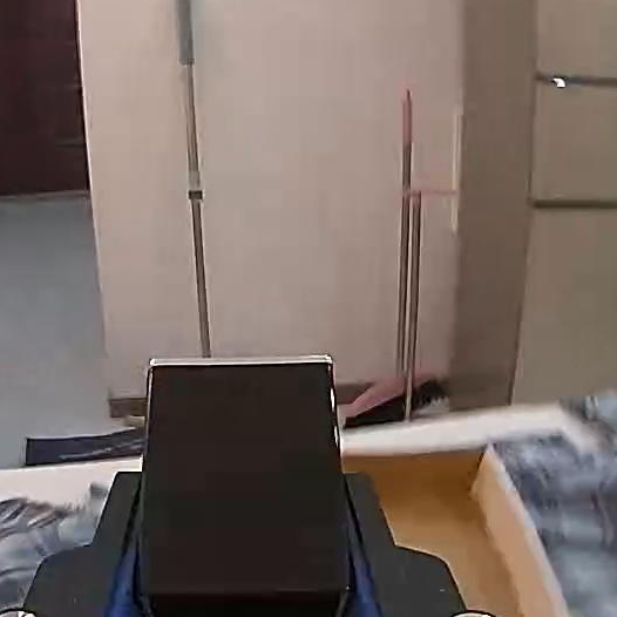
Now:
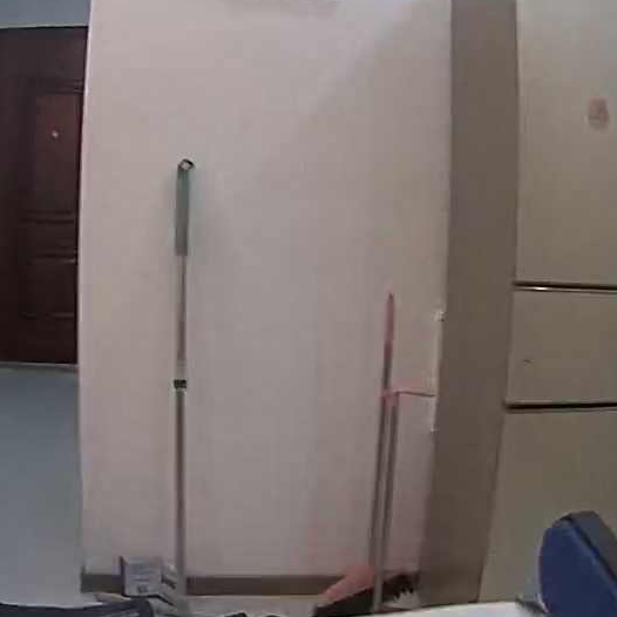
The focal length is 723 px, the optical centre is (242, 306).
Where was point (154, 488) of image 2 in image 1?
[176, 305]
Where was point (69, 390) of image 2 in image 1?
[83, 214]
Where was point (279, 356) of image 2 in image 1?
[295, 160]
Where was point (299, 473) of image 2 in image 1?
[322, 279]
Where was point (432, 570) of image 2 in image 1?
[462, 375]
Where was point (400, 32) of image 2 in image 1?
out of view
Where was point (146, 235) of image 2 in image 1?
[148, 47]
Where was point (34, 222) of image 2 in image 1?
[34, 52]
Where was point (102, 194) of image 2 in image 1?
[99, 10]
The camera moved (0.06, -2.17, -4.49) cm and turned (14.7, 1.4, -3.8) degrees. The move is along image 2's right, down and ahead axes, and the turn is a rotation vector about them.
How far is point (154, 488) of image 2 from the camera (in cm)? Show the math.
Same point in image 1: (176, 305)
Lens distortion: small
Corrected for the turn = (176, 305) rotated by (-14.7, -1.4, 3.8) degrees = (149, 489)
Parallax in x = 149 - 154 = -5 px, too small to triangulate
Depth by eye ≈ 188.1 cm
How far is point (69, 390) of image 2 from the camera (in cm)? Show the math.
Same point in image 1: (83, 214)
Lens distortion: small
Corrected for the turn = (83, 214) rotated by (-14.7, -1.4, 3.8) degrees = (65, 389)
Parallax in x = 65 - 69 = -4 px, too small to triangulate
Depth by eye ≈ 404.8 cm
